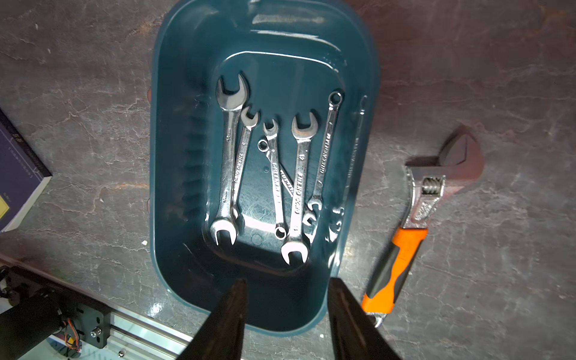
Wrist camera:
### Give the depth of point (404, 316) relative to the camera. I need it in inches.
8.6 in.

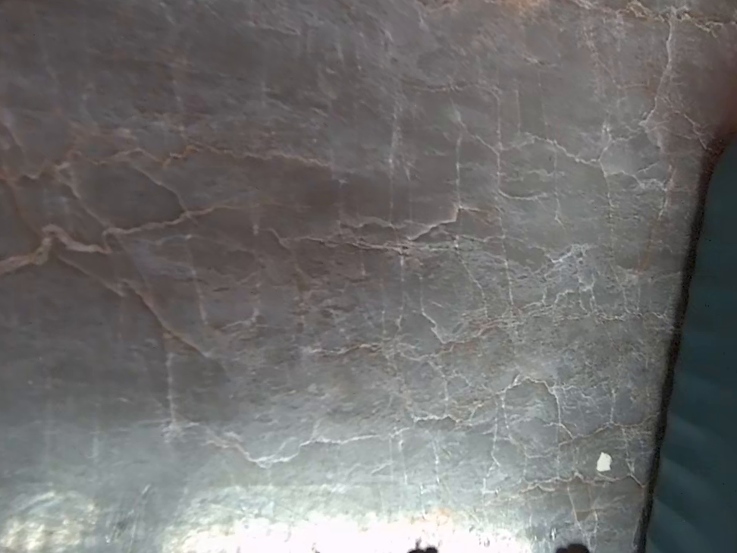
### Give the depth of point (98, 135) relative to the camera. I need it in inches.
5.9 in.

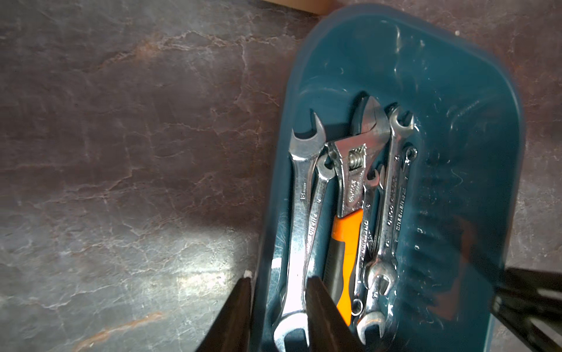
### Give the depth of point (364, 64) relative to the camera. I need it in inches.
5.1 in.

